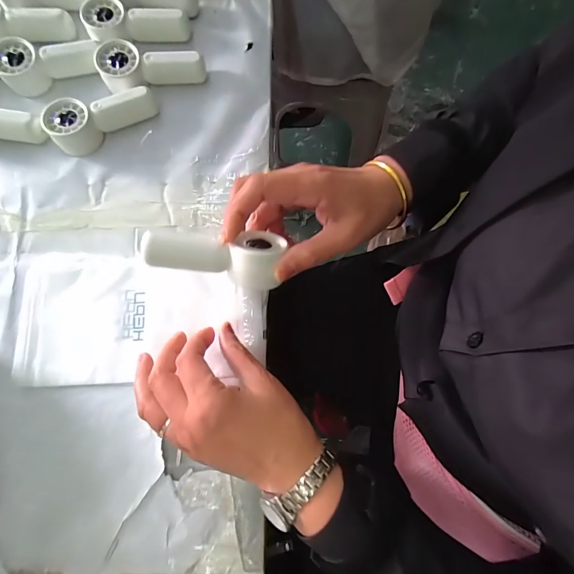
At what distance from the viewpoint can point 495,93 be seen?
1.043ft

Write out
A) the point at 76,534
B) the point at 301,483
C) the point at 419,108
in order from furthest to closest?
the point at 419,108 → the point at 76,534 → the point at 301,483

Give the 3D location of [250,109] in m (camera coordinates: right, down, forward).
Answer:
(-0.041, -0.197, 0.390)

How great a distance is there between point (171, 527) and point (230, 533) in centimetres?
5.0

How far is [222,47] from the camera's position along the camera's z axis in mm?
403

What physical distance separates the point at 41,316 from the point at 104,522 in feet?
0.641

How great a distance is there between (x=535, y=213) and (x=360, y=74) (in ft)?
1.954

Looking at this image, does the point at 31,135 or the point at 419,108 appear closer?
the point at 31,135

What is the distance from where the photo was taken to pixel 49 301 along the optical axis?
0.341 meters

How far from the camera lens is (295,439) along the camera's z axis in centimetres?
24.7

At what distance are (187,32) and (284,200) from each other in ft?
0.948

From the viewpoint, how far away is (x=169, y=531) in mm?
298

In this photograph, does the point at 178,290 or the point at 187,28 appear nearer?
the point at 178,290

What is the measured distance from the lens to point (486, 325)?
0.212 metres

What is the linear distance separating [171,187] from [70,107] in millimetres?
128

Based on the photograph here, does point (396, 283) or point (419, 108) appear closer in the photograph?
point (396, 283)

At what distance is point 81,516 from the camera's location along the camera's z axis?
302 mm

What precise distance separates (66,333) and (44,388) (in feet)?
0.175

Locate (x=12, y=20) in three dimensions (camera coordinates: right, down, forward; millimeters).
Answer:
(-300, -291, 382)

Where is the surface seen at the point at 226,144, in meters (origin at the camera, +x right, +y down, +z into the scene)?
(-0.066, -0.154, 0.380)

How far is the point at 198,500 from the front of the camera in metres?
0.305

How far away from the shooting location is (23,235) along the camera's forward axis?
0.360 meters

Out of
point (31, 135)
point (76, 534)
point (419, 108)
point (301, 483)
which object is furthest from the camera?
point (419, 108)
